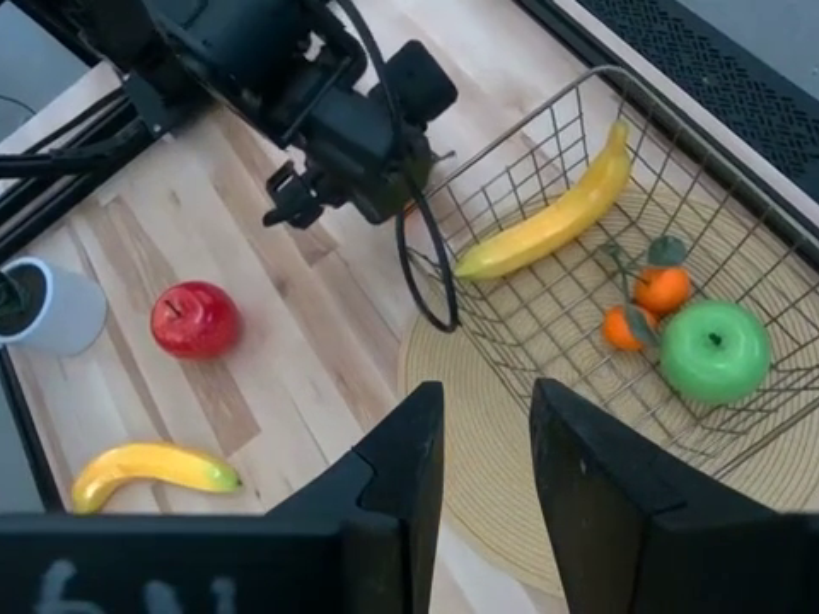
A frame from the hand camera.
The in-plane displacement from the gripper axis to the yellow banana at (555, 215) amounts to 0.102 m right and 0.039 m down.
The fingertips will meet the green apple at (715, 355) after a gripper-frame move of 0.199 m right, 0.117 m down and 0.269 m forward.
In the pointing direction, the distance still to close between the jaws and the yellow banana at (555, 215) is 0.397 m.
